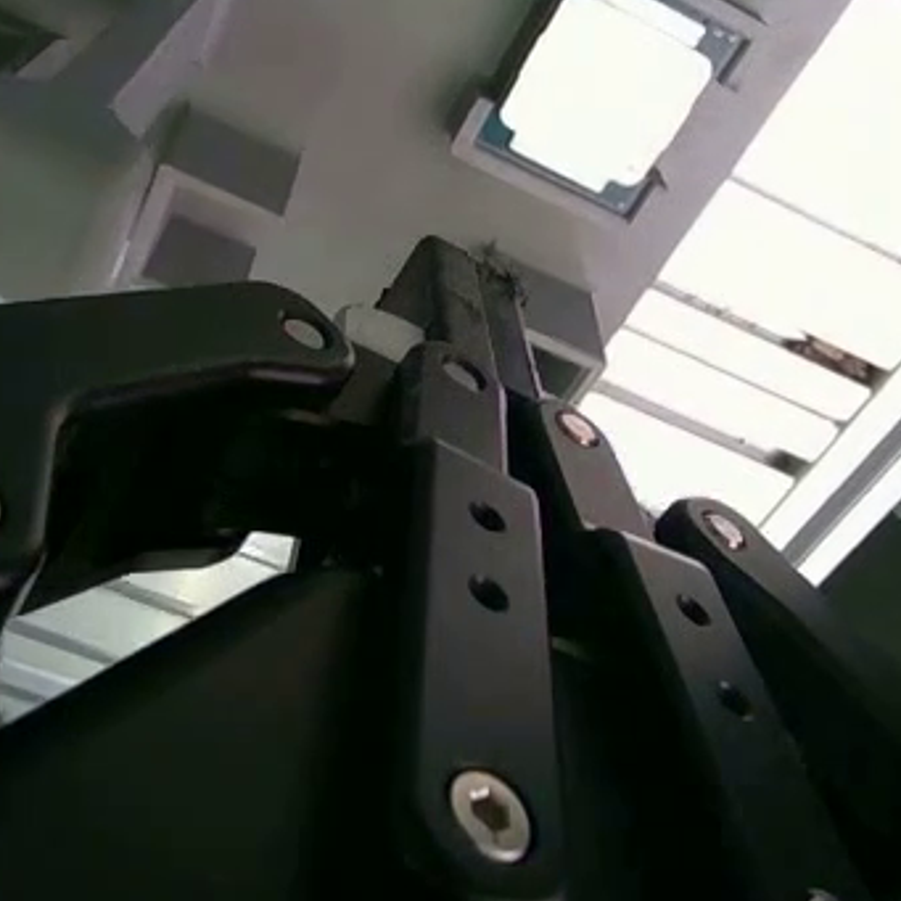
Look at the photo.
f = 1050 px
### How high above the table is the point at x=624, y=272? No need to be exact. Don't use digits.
Zero centimetres.

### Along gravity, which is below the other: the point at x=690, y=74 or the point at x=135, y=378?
The point at x=690, y=74.

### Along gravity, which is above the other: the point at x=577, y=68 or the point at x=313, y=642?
The point at x=313, y=642.

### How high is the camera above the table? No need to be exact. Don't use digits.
Twenty-eight centimetres.

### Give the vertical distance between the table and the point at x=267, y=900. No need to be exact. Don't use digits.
Twenty-four centimetres.

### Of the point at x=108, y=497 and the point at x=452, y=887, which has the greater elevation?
The point at x=452, y=887.

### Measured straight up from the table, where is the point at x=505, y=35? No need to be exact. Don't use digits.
Zero centimetres.

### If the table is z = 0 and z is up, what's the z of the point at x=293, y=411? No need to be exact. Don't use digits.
Nineteen centimetres.

